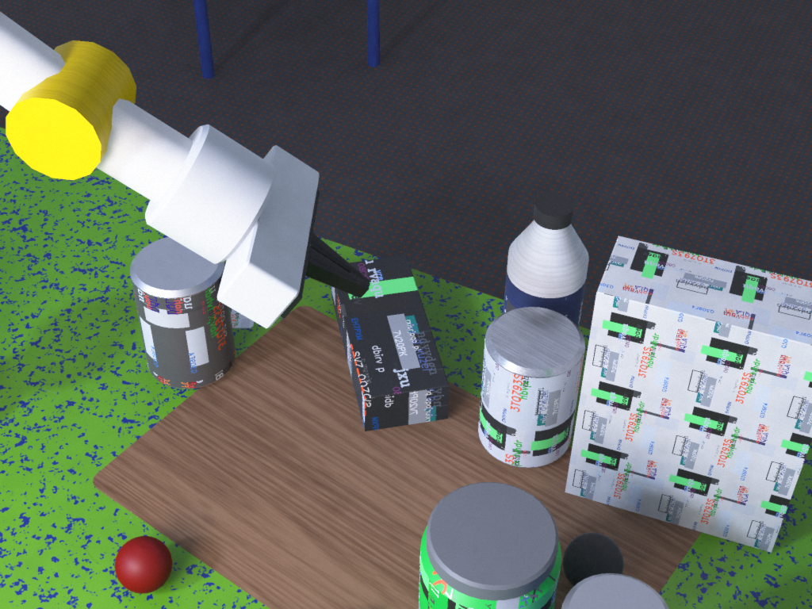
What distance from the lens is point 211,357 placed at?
99.0cm

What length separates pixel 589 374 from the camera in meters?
0.84

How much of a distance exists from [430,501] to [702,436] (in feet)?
0.70

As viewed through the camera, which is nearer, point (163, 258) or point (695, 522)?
point (695, 522)

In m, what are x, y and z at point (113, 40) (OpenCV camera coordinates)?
(-0.693, -0.627, 2.890)

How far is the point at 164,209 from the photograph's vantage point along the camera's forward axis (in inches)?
28.78

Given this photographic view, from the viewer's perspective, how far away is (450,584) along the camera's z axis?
0.74m

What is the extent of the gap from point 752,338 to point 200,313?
1.384 ft

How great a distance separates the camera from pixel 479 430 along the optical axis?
3.167 feet

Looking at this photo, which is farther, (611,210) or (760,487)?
(611,210)

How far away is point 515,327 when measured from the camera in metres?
0.91

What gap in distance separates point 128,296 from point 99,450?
180 millimetres

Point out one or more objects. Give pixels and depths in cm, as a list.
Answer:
- box (695, 392): 81.8 cm
- ball (143, 564): 84.0 cm

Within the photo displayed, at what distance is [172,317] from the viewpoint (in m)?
0.95

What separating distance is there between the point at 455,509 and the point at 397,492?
0.551ft

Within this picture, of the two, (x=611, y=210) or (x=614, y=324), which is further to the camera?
(x=611, y=210)

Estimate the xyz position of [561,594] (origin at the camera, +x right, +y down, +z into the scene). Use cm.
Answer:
(11.1, 20.6, 86.7)

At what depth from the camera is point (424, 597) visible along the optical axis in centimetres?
77.7
